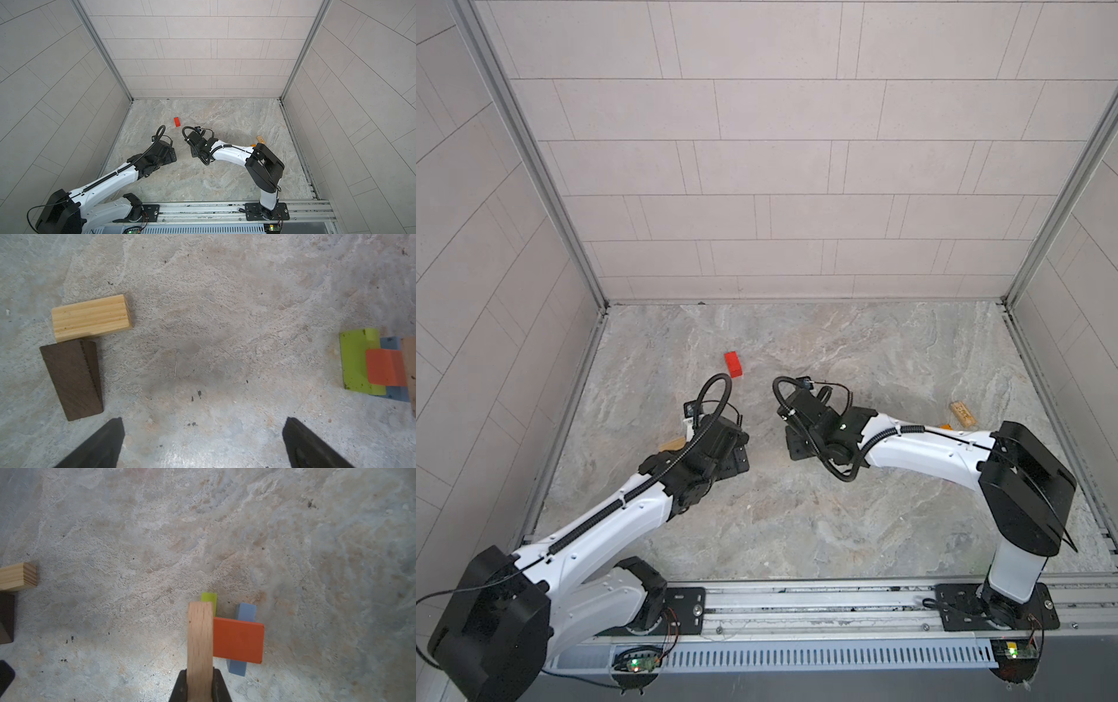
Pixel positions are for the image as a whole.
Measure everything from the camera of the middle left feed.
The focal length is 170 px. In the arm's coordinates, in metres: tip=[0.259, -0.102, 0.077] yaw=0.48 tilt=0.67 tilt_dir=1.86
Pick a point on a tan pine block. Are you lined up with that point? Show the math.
Tan pine block: pixel (91, 318)
Going straight down, the gripper lands at: (190, 400)
Gap right in the picture ≈ -0.090 m
Gap up in the picture ≈ 0.070 m
Picture right, in the arm's axes = (cos(yaw), sin(yaw)) = (cos(0.48), sin(0.48)) = (0.887, 0.462)
Picture up, in the arm's axes = (-sin(yaw), cos(yaw)) = (-0.462, 0.887)
Move = gap right · picture right + gap up · picture up = -0.090 · (0.887, 0.462) + 0.070 · (-0.462, 0.887) = (-0.112, 0.021) m
New position = tip + move = (0.259, -0.102) + (-0.112, 0.021) = (0.147, -0.081) m
Length of the move = √((-0.112)² + 0.021²) = 0.114 m
Lined up (within 0.02 m)? 0.114 ≥ 0.02, so no
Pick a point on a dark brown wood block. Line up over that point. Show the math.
Dark brown wood block: pixel (73, 380)
Going straight down, the gripper lands at: (190, 400)
Gap right in the picture ≈ -0.099 m
Gap up in the picture ≈ 0.021 m
Picture right, in the arm's axes = (cos(yaw), sin(yaw)) = (cos(0.48), sin(0.48)) = (0.887, 0.462)
Picture up, in the arm's axes = (-sin(yaw), cos(yaw)) = (-0.462, 0.887)
Move = gap right · picture right + gap up · picture up = -0.099 · (0.887, 0.462) + 0.021 · (-0.462, 0.887) = (-0.098, -0.027) m
New position = tip + move = (0.259, -0.102) + (-0.098, -0.027) = (0.161, -0.129) m
Length of the move = √((-0.098)² + (-0.027)²) = 0.102 m
Lined up before the move (within 0.02 m)? 0.102 ≥ 0.02, so no
